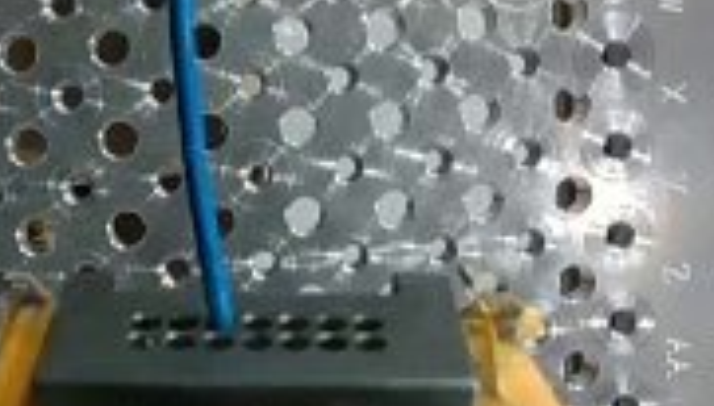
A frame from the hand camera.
Input: Range to point x=329, y=116? (in cm)
Output: ~26 cm
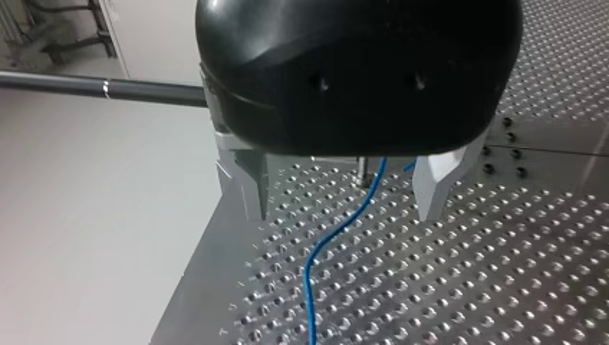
Input: Range to point x=174, y=258? (in cm)
Output: ~126 cm
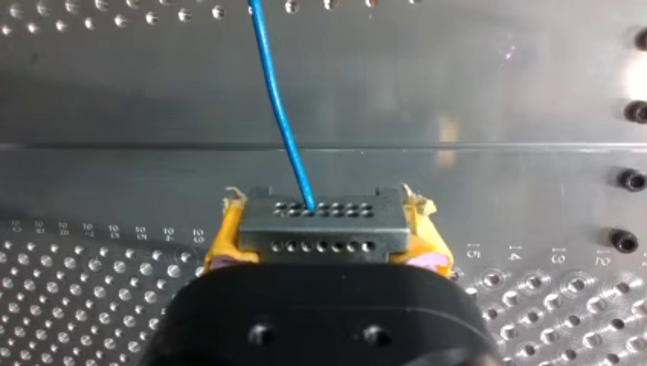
Input: Range to the connector @ x=321, y=229? (in cm)
Output: ~12 cm
